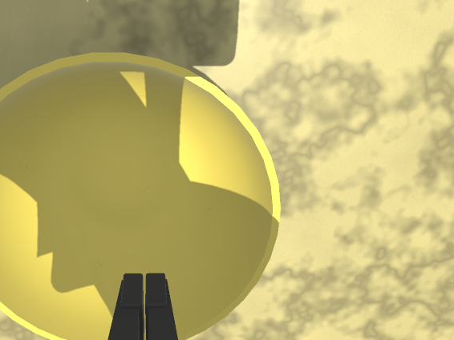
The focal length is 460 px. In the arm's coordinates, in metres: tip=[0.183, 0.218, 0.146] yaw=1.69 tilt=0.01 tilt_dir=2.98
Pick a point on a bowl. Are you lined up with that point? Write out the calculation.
Bowl: at (111, 196)
Going straight down, the gripper lands at: (146, 181)
Offset right in the picture: about -0.017 m
Offset up in the picture: about -0.008 m
Picture right, in the arm's axes = (cos(yaw), sin(yaw)) = (cos(1.69), sin(1.69)) = (-0.119, 0.993)
Picture up, in the arm's axes = (-sin(yaw), cos(yaw)) = (-0.993, -0.119)
Move = offset right * picture right + offset up * picture up = -0.017 * (-0.119, 0.993) + (-0.008) * (-0.993, -0.119) = (0.010, -0.016) m
Target = tip + move = (0.183, 0.218) + (0.010, -0.016) = (0.193, 0.202) m
Distance to move = sqrt(0.010^2 + (-0.016)^2) = 0.019 m
Lined up (within 0.02 m)? 0.019 < 0.02, so yes
